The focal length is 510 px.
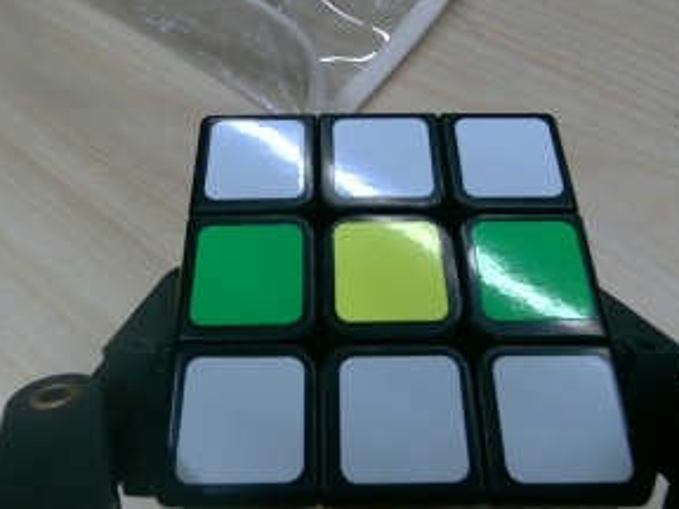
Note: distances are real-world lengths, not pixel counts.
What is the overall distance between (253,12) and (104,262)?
13.1 cm

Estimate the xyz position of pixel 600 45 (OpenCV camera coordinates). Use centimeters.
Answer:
(11.1, -8.9, 22.2)

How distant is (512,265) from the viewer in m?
0.08

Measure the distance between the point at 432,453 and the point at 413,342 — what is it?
1.5 centimetres

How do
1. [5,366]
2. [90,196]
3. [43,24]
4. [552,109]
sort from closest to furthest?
[5,366] < [90,196] < [552,109] < [43,24]

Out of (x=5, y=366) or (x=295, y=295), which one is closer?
(x=295, y=295)

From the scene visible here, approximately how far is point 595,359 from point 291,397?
4.1cm

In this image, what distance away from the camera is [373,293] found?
74 millimetres

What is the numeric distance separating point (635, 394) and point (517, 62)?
0.588 feet

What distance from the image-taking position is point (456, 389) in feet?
0.22

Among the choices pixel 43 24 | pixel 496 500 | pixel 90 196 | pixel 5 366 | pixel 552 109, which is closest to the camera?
pixel 496 500

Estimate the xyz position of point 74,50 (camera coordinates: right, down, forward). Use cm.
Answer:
(-11.5, -8.8, 21.8)

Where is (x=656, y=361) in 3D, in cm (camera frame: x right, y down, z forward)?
(4.3, 1.5, 7.1)

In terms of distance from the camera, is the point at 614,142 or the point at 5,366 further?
the point at 614,142

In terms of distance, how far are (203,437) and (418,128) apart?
60 millimetres

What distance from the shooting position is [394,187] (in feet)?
0.27

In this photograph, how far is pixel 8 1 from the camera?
0.23 m

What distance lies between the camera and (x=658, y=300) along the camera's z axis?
0.17 metres

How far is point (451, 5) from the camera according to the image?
9.14 inches

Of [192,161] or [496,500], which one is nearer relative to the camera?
[496,500]

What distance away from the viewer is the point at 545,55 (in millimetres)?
219

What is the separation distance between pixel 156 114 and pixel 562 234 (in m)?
0.17

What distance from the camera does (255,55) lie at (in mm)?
216
